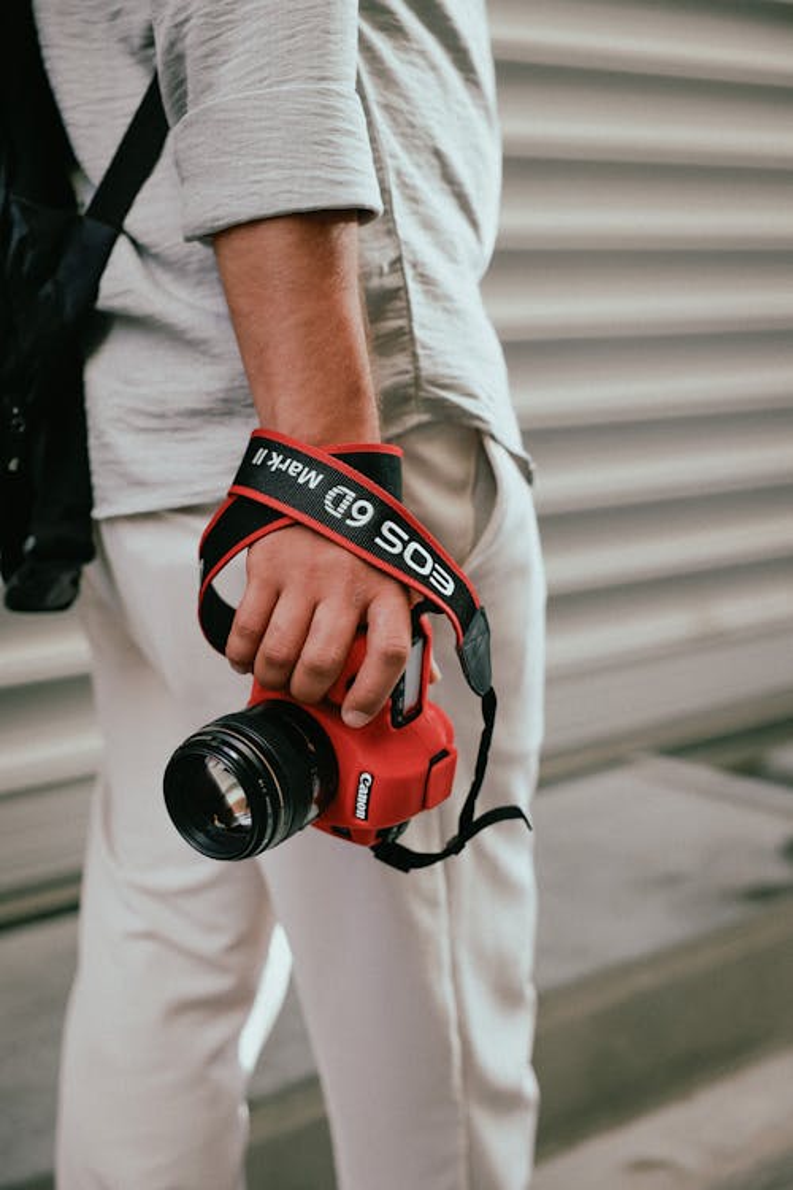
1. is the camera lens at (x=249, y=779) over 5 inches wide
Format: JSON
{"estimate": false}
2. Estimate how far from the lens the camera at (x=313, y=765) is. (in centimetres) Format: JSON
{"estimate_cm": 93.3}
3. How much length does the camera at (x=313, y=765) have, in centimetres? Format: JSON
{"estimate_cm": 15.1}
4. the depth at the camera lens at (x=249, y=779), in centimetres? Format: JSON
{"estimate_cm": 90.5}
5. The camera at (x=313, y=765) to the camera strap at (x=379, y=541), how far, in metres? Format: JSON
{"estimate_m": 0.121}
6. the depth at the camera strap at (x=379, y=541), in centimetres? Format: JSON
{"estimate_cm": 90.8}
